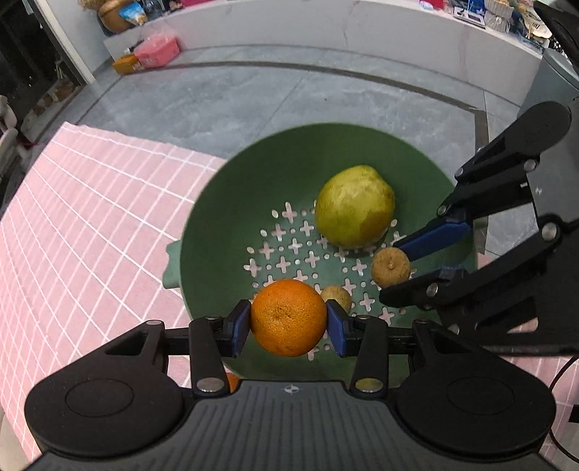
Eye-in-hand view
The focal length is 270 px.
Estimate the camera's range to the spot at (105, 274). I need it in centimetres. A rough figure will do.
27cm.

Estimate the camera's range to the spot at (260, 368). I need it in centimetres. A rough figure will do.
15cm.

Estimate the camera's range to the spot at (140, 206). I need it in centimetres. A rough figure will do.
31cm.

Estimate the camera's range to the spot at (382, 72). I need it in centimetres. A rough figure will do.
97cm.

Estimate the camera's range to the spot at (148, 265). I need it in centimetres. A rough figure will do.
27cm.

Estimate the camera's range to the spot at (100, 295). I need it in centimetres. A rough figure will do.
26cm.

